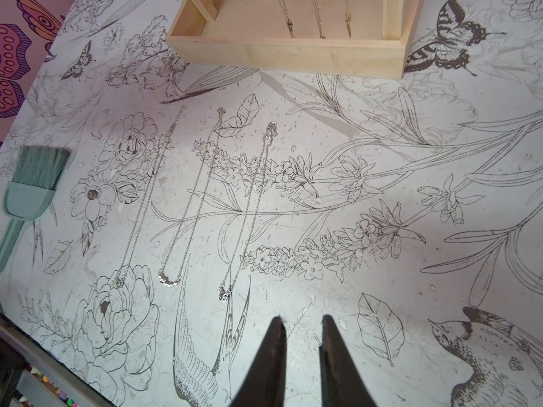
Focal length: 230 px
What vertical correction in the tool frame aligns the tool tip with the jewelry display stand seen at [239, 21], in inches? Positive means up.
6.0
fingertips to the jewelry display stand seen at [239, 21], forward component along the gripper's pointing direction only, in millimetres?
327
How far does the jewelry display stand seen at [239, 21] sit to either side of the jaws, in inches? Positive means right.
-3.5
